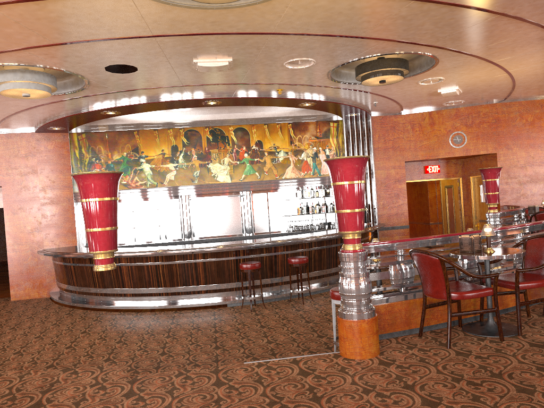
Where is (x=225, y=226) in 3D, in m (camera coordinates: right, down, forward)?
(-1.10, 0.38, 11.13)

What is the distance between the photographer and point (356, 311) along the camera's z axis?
3.79m

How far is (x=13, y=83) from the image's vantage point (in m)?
6.20

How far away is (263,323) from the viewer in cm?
669

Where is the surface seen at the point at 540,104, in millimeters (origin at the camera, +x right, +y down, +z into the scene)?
(5946, -2350, 10430)

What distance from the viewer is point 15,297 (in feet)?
33.0

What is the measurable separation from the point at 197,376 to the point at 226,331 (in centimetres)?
276

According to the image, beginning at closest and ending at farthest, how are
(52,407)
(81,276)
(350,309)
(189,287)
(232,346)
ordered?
1. (52,407)
2. (350,309)
3. (232,346)
4. (189,287)
5. (81,276)

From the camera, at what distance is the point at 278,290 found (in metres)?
8.34

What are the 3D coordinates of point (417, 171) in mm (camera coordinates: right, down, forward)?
(3615, -976, 11721)

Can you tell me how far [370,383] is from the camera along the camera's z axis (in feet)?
10.7

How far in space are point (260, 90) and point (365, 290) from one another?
5060 mm

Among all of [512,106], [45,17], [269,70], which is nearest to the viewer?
[45,17]

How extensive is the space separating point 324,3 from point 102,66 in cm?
307

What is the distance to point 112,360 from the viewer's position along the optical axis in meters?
5.48

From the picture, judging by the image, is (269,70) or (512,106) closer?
(269,70)

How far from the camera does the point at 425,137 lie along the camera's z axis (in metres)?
11.0

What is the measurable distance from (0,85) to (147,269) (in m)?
3.54

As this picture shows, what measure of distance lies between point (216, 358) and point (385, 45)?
4.37 metres

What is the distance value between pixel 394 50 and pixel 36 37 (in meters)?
4.32

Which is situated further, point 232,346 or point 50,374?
point 232,346

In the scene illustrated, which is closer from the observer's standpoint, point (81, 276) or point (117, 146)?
point (81, 276)

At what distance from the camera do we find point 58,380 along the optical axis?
3772 millimetres
